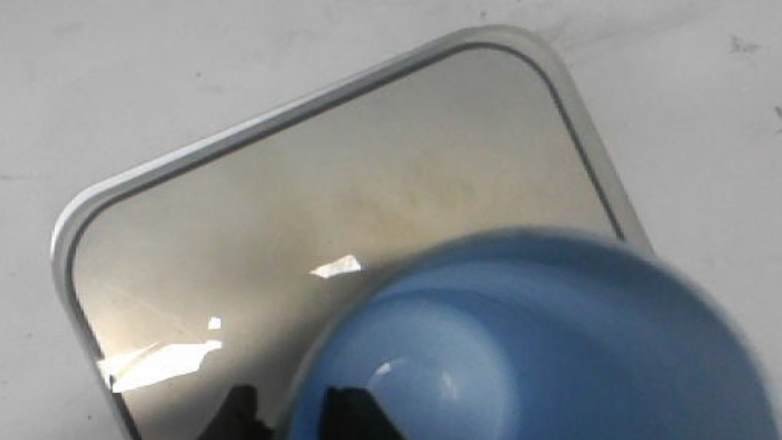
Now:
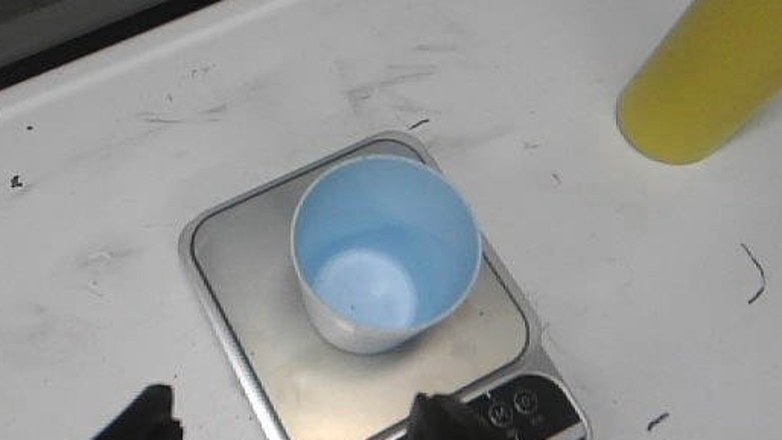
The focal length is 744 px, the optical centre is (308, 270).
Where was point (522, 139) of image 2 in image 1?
[732, 30]
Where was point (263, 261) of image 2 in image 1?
[216, 310]
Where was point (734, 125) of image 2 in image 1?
out of view
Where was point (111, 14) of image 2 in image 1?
out of view
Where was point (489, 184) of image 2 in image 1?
[659, 123]
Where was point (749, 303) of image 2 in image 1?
out of view
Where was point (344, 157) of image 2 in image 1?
[397, 82]
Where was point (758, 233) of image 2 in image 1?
out of view
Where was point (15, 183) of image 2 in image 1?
out of view
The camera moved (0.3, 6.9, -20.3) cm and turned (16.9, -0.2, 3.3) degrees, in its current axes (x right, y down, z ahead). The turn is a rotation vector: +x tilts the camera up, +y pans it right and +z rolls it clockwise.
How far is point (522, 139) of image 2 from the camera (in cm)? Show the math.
Match in image 1: (732, 30)
Lens distortion: small
Corrected for the turn = (732, 30) rotated by (-16.9, 0.2, -3.3) degrees = (705, 234)
Shift in x = 705 - 522 = 183 px
Pixels from centre = 705 - 308 = 397 px
Depth = (focal length * move right - pixels from centre * move ahead) / shift = (744 * 0.3 - 397 * (-20.3)) / 183 = (223.2 - (-8059.1)) / 183 = 8282.3 / 183 = 45.3 cm
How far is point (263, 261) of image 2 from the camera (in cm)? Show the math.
Match in image 1: (216, 310)
Lens distortion: small
Corrected for the turn = (216, 310) rotated by (-16.9, 0.2, -3.3) degrees = (222, 546)
Shift in y = 546 - 261 = 285 px
Pixels from centre = 546 - 270 = 276 px
Depth = (focal length * move down - pixels from centre * move ahead) / shift = (744 * 6.9 - 276 * (-20.3)) / 285 = (5133.6 - (-5602.8)) / 285 = 10736.4 / 285 = 37.7 cm
